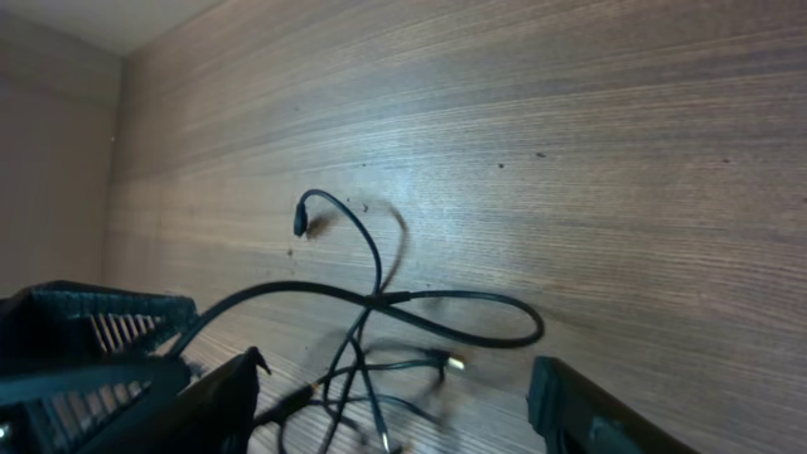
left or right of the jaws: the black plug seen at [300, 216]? left
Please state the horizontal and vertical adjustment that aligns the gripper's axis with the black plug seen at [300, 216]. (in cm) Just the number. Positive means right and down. -11.7, 11.6
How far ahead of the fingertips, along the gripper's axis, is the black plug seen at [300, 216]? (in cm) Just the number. 36.6
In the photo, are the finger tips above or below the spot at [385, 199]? below
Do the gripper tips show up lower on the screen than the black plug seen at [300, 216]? yes
